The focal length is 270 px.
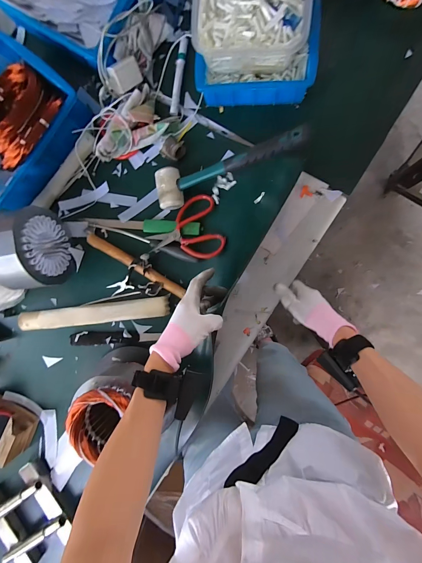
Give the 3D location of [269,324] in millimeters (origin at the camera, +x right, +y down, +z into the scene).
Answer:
(265, 195, 1219)

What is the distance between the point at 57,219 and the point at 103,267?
13.4 cm

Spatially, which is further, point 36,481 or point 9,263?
point 36,481

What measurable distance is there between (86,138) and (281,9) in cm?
40.4

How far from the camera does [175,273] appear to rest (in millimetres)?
549

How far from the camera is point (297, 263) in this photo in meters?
0.514

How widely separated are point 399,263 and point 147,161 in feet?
3.658

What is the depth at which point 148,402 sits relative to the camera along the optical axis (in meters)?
0.347

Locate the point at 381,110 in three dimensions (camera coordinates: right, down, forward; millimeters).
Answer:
(296, -296, 465)

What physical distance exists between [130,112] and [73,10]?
19.2 cm

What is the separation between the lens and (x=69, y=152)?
552mm

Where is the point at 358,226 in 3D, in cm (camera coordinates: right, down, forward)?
(61.7, -23.0, 112.5)

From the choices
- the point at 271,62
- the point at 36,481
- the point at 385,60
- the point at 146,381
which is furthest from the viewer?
the point at 36,481

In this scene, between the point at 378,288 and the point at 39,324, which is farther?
the point at 378,288

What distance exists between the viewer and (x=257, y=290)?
1.726 ft

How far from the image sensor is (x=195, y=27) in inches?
15.90

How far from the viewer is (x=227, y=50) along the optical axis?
1.327 ft

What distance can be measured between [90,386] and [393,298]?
1.216 metres

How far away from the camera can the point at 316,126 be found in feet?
1.602

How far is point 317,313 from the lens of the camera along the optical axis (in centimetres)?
43.7

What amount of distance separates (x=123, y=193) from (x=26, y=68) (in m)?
0.282

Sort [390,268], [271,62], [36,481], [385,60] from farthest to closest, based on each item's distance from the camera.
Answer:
[390,268] → [36,481] → [385,60] → [271,62]

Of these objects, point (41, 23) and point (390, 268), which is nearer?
point (41, 23)
